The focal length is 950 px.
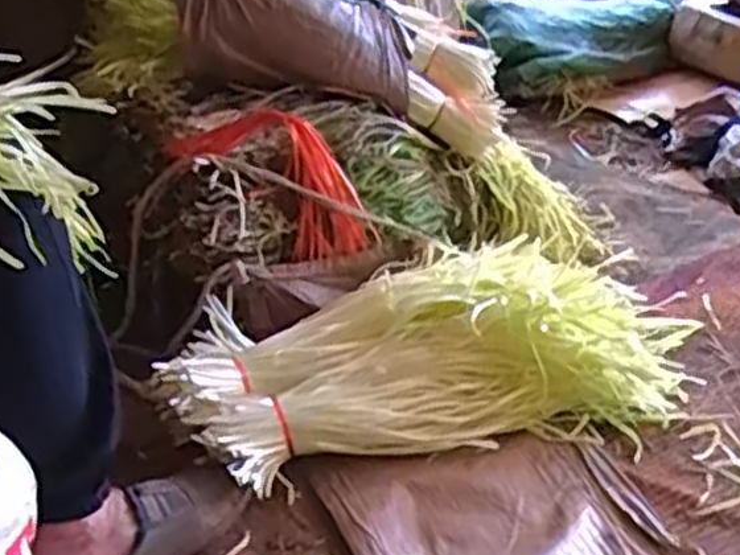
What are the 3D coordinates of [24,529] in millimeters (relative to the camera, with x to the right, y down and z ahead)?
(-297, 217, 828)

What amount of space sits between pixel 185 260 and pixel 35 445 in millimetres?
404

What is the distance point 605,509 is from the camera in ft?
3.374

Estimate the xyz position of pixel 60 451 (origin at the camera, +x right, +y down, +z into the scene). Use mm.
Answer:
(-297, 167, 920)

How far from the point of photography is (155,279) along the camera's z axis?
1314 mm

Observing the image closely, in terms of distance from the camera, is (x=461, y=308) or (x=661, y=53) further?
(x=661, y=53)

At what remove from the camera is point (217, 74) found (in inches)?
53.67

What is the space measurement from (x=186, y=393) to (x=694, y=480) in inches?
23.06

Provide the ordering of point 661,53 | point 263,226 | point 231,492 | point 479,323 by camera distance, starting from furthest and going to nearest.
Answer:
point 661,53 → point 263,226 → point 479,323 → point 231,492

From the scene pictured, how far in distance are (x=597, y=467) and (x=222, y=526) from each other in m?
0.427

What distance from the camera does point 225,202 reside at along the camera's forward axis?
1235 millimetres

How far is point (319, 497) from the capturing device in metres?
1.033

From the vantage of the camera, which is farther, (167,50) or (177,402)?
(167,50)

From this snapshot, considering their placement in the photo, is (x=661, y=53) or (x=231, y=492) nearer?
(x=231, y=492)

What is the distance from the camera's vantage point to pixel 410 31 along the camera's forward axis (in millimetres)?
1491

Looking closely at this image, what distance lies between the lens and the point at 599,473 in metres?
1.074

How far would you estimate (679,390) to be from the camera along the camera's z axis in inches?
46.22

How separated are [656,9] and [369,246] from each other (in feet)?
5.351

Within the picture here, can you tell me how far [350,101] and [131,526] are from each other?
0.695m

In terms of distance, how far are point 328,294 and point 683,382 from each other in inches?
19.03

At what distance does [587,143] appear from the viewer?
2111 mm

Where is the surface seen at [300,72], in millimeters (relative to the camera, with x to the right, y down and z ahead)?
(-101, -298, 1377)

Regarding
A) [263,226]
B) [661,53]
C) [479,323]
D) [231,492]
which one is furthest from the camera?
[661,53]
